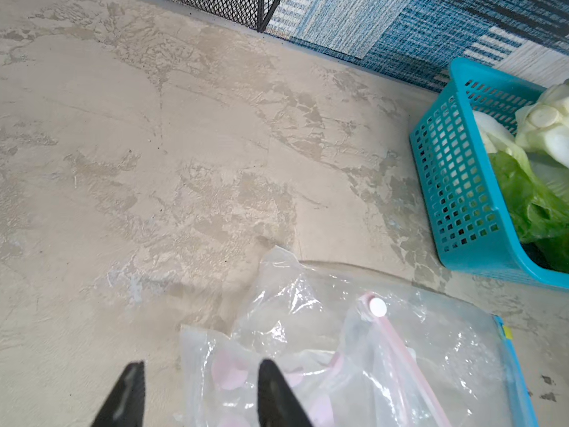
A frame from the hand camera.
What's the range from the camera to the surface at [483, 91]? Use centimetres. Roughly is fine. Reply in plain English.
Looking through the camera, the surface at [483, 91] is about 51 centimetres away.
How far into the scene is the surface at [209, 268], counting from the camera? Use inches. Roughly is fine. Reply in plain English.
The estimated depth of the surface at [209, 268] from the camera is 13 inches.
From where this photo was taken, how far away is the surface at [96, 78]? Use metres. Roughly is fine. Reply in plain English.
The surface at [96, 78] has a depth from the camera of 0.33 metres.
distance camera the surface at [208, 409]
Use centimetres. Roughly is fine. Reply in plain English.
From the viewpoint of this photo, the surface at [208, 409] is 28 centimetres away.
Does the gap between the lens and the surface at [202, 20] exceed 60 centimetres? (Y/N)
N
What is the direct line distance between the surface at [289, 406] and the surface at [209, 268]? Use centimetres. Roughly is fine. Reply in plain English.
From the surface at [289, 406] to the surface at [209, 268] it is 25 centimetres.
